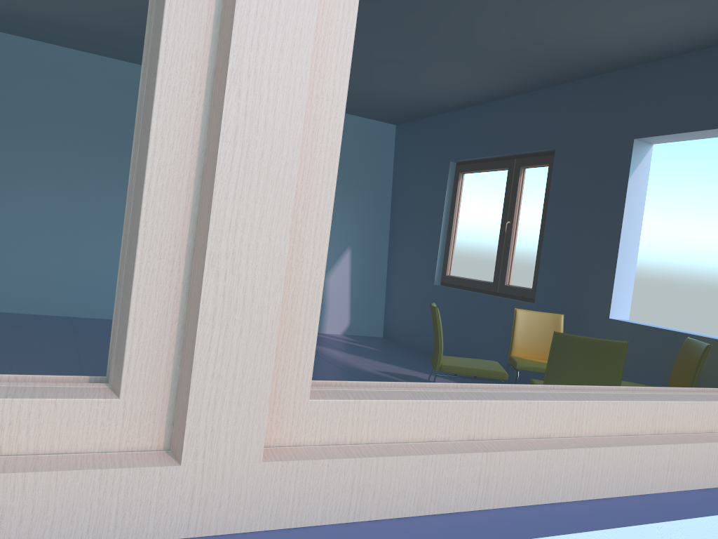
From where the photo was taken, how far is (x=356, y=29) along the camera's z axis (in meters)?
4.36

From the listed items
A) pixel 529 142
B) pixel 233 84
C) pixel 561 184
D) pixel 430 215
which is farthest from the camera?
pixel 430 215

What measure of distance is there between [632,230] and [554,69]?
1342 millimetres

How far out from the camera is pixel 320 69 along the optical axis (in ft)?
1.85

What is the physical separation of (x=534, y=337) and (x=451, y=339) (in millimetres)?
1698

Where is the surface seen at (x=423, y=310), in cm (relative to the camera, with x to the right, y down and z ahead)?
(67, 43, 651)

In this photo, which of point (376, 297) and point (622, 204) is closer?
point (622, 204)

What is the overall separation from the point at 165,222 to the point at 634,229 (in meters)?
4.45

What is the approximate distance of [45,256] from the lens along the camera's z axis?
18.9 feet

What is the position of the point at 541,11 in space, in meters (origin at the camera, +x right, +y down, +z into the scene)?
(1.08, -1.52, 3.67)

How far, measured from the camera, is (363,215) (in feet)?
23.5

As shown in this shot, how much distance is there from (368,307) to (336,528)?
259 inches

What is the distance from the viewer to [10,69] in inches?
220

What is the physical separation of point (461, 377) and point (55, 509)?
10.6 ft

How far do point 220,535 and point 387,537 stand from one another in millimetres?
150

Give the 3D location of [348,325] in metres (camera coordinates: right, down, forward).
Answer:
(-0.12, 0.64, 7.02)

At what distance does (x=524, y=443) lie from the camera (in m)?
0.70

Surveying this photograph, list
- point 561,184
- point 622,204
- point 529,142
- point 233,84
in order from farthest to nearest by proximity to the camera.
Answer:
1. point 529,142
2. point 561,184
3. point 622,204
4. point 233,84

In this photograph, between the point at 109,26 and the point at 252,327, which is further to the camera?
the point at 109,26

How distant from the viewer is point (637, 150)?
4.36 meters

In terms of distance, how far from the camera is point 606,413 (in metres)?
0.77

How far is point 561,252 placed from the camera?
4846mm
